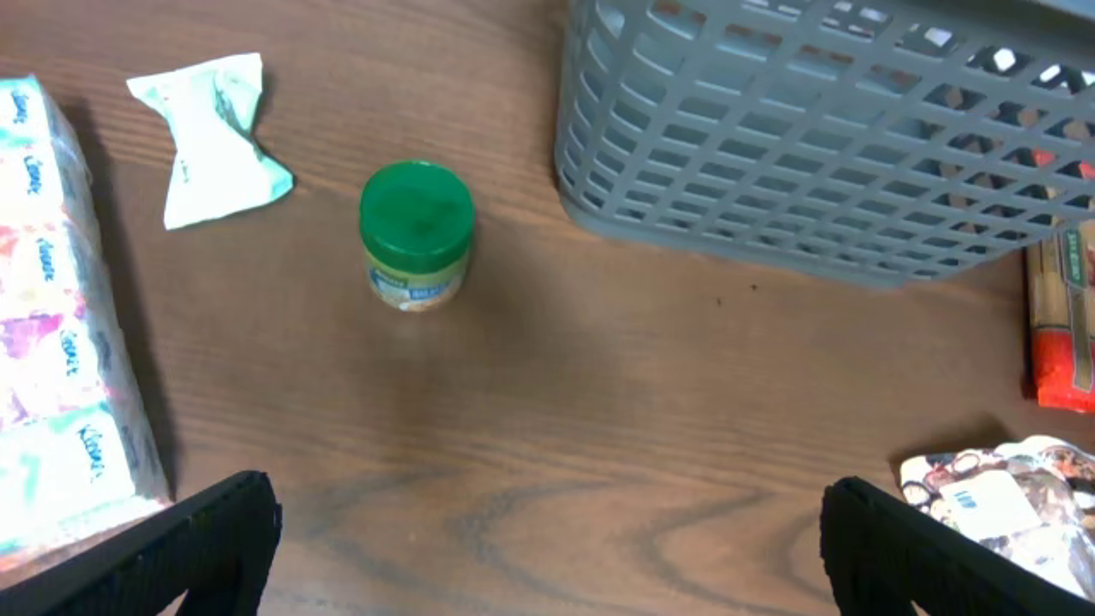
Q1. is the green-lidded jar over 10 centimetres wide
[1] No
[2] Yes
A1. 1

Q2. Looking at this picture, how long is the green-lidded jar?
[1] 9.5 centimetres
[2] 17.1 centimetres
[3] 30.7 centimetres
A2. 1

Q3. Report the depth value at the green-lidded jar.
[1] 19.7 centimetres
[2] 32.2 centimetres
[3] 7.3 centimetres
[4] 12.0 centimetres
A3. 2

